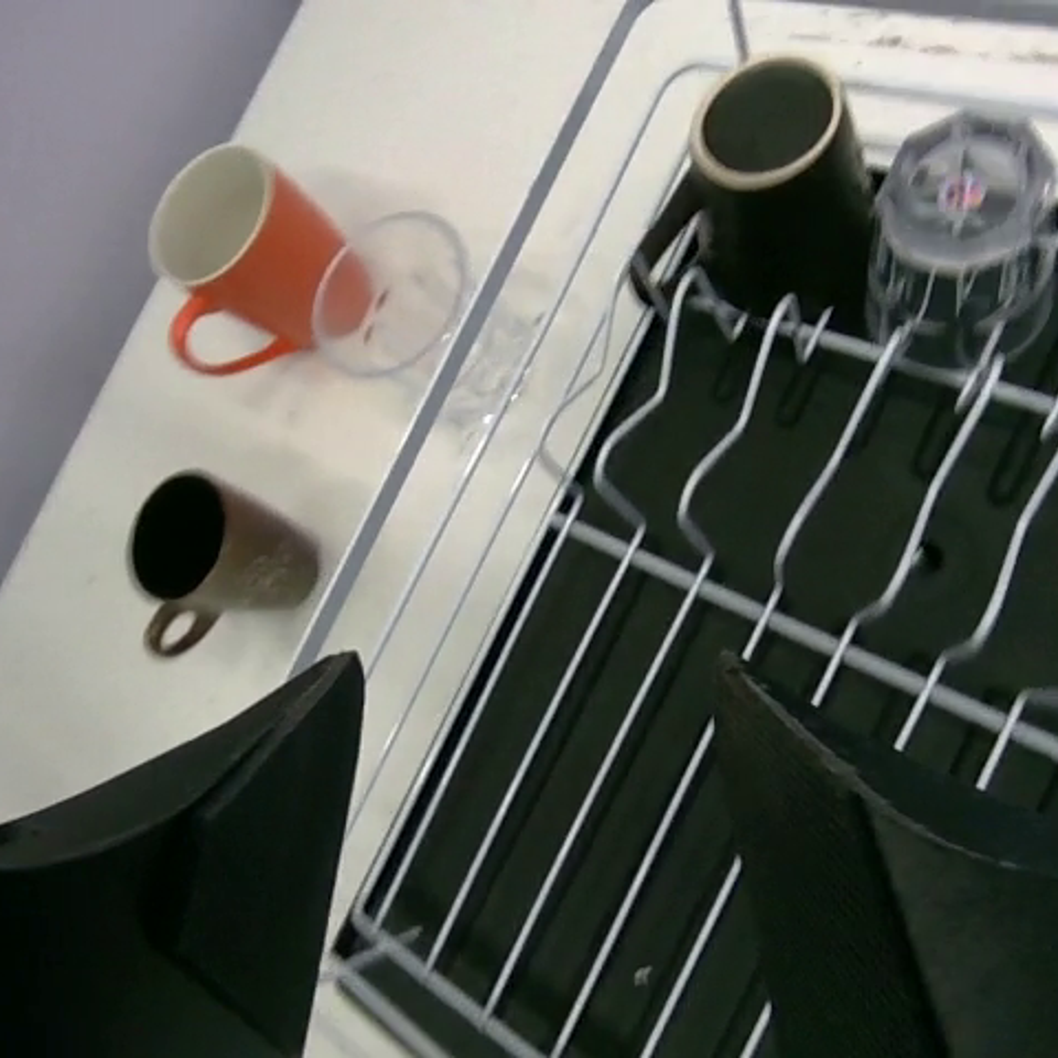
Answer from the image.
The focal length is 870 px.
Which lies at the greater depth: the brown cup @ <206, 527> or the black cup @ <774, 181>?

the brown cup

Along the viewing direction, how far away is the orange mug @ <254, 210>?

468 mm

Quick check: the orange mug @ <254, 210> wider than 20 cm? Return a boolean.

false

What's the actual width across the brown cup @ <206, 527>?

79 mm

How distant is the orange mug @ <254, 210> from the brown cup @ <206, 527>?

174 mm

